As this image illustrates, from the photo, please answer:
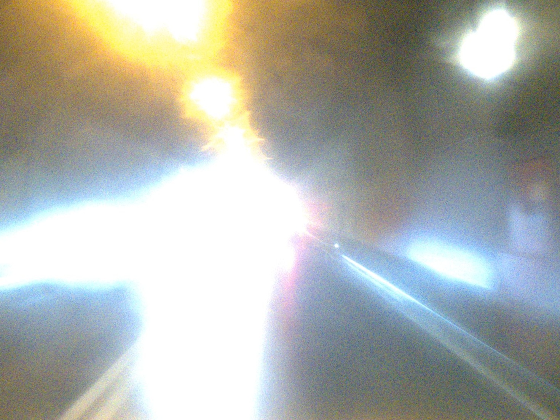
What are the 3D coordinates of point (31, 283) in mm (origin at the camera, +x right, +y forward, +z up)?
(-4996, 12411, -1409)

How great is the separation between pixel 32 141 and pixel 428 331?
13016 mm

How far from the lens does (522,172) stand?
950 cm

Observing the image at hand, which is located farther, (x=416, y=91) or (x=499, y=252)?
(x=416, y=91)

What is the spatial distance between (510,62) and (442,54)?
2.81 meters

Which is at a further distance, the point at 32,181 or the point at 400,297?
the point at 32,181

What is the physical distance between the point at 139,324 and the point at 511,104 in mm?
6496

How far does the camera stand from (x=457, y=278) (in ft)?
39.4

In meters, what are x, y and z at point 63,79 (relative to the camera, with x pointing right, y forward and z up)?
(-5.87, 16.65, 3.36)

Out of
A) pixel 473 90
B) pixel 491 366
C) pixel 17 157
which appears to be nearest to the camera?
pixel 491 366

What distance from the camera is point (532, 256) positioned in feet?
29.4

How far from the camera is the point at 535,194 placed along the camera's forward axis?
9.07m

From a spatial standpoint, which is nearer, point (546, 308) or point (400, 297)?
point (546, 308)

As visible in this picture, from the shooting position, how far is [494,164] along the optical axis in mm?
10260

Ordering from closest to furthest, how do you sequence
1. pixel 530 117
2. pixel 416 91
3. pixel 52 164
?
pixel 530 117, pixel 416 91, pixel 52 164

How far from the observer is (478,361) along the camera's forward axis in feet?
21.0

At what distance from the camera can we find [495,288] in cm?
994

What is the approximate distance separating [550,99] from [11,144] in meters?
12.9

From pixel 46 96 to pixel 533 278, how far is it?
13232mm

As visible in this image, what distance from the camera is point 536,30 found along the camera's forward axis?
836 cm

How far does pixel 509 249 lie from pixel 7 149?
1216 cm

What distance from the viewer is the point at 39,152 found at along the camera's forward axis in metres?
17.1

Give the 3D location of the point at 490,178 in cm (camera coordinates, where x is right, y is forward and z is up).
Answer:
(369, 1075, 54)
